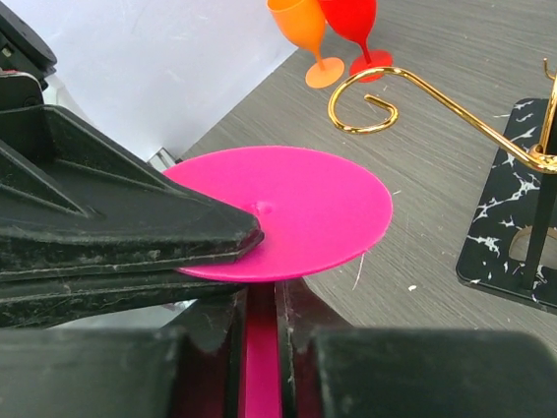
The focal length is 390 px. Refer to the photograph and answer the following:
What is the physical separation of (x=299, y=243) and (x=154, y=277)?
0.117ft

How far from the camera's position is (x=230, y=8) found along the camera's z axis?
73.8 centimetres

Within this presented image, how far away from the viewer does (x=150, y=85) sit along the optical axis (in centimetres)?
73.4

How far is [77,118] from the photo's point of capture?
113mm

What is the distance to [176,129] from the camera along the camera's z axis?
0.819 m

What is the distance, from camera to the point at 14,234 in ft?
0.232

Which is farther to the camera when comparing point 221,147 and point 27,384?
point 221,147

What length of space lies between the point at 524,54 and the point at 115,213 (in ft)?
2.146

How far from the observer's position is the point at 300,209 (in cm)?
11.1

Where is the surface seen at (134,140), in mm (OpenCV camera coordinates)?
(-293, -140, 779)

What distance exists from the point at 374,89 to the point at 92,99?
49.7cm

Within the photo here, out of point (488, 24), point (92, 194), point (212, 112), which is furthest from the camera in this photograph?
point (212, 112)

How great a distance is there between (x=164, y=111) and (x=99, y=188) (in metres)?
0.733

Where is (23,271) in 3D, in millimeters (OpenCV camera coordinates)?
(-50, 12, 74)

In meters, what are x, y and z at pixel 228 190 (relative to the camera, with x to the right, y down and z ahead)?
(-0.016, -0.006, 0.123)

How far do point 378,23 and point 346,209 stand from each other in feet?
2.391

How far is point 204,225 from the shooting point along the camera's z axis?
85 mm

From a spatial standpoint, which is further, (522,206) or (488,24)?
(488,24)

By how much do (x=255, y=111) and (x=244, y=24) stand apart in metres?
0.181

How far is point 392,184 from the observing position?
0.546m

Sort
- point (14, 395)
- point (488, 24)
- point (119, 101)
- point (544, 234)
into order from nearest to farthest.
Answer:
point (14, 395) < point (544, 234) < point (488, 24) < point (119, 101)

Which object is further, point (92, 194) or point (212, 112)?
point (212, 112)

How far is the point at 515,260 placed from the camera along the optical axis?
41.6cm
